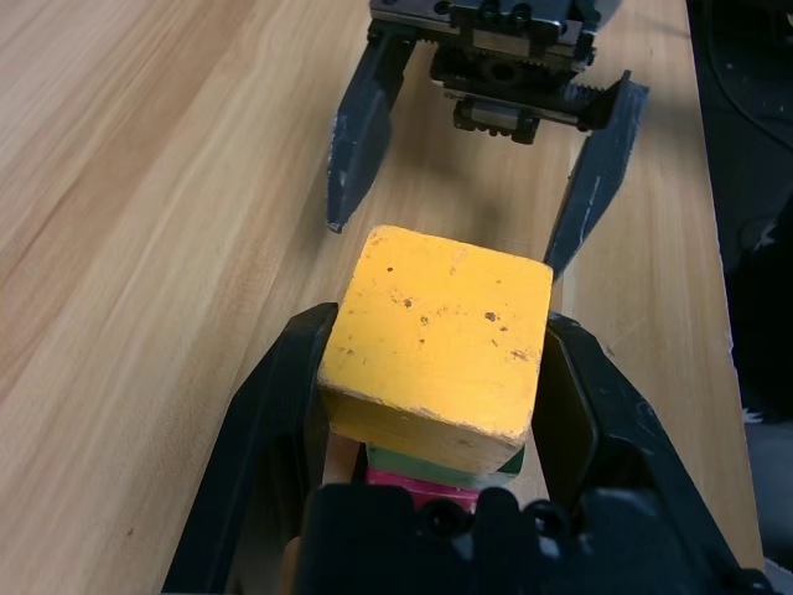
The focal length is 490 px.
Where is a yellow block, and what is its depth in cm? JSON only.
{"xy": [430, 365], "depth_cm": 9.2}
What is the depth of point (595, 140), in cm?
16.8
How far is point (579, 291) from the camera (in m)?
0.25
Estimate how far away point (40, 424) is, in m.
0.19
